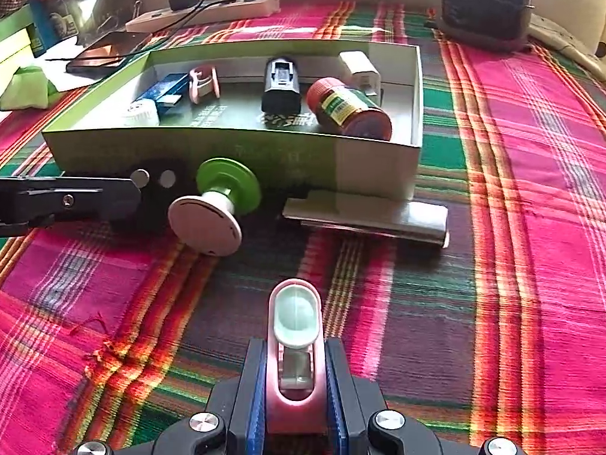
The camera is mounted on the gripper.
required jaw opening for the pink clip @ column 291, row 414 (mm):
17
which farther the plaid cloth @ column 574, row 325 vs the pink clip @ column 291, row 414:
plaid cloth
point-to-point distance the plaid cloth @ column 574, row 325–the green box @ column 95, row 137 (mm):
272
